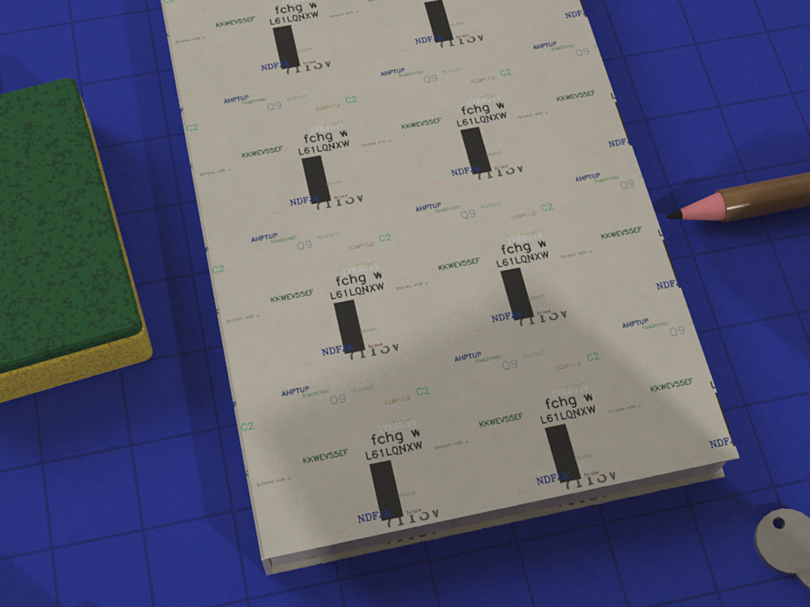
Q: How far back from the lens is the surface at (x=509, y=165)?
A: The estimated depth of the surface at (x=509, y=165) from the camera is 46.2 centimeters.
Q: At what distance from the camera does the surface at (x=117, y=84) appear?
A: From the viewpoint of this photo, the surface at (x=117, y=84) is 49.7 centimeters away.
Q: What's the distance to the surface at (x=361, y=69) from the camera position?
A: The range from the camera to the surface at (x=361, y=69) is 47.8 centimeters.
Q: Quick one: depth of the surface at (x=607, y=318)?
A: In camera coordinates, the surface at (x=607, y=318) has a depth of 43.8 centimeters.
Q: Using depth, how far is the surface at (x=509, y=165) from the surface at (x=203, y=50)?
A: The surface at (x=509, y=165) and the surface at (x=203, y=50) are 12.0 centimeters apart.
Q: Compute the depth of the surface at (x=560, y=229) in camera coordinates.
A: Looking through the camera, the surface at (x=560, y=229) is about 45.1 centimeters away.
